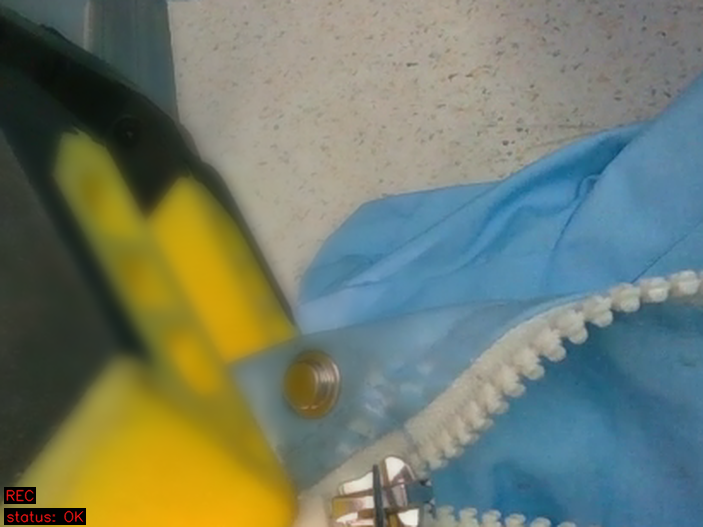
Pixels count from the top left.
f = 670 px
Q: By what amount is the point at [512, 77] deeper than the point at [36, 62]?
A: roughly 0.196 m
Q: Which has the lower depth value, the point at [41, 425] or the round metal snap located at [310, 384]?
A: the point at [41, 425]
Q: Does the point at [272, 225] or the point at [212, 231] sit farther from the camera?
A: the point at [272, 225]
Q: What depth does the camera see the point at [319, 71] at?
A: roughly 0.367 m
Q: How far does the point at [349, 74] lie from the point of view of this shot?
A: roughly 0.354 m
